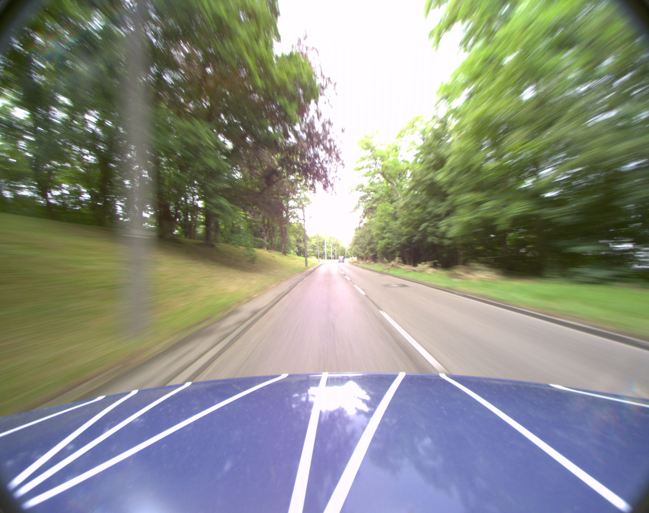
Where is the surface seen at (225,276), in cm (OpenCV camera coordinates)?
(-530, 93, 1203)

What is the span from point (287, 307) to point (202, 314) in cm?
257

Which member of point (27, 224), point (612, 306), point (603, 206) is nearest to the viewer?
point (612, 306)

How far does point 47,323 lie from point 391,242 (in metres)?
26.7

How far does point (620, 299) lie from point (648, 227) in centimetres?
309

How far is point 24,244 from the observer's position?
6.56 meters

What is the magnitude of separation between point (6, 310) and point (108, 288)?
84.6 inches

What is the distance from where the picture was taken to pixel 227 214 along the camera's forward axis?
1256 centimetres

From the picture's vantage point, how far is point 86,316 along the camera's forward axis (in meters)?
4.62

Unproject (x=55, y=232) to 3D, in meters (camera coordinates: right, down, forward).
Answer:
(-10.75, -1.04, 9.06)

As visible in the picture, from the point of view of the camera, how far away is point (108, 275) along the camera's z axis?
21.9 ft

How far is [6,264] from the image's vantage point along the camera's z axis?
521cm

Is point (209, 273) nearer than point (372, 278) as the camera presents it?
Yes

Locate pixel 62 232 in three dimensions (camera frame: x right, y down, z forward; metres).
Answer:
(-11.01, -1.13, 9.54)

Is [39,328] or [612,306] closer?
[39,328]

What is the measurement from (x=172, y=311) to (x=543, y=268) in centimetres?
1494

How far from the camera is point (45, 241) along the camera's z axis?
24.1 feet

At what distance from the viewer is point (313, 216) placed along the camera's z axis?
48.4 meters

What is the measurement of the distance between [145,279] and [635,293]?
14622mm

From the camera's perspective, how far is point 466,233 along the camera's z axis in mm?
9736

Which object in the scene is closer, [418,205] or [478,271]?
[478,271]

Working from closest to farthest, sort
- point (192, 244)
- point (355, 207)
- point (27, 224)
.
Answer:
point (27, 224) < point (192, 244) < point (355, 207)

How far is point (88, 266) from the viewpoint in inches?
269
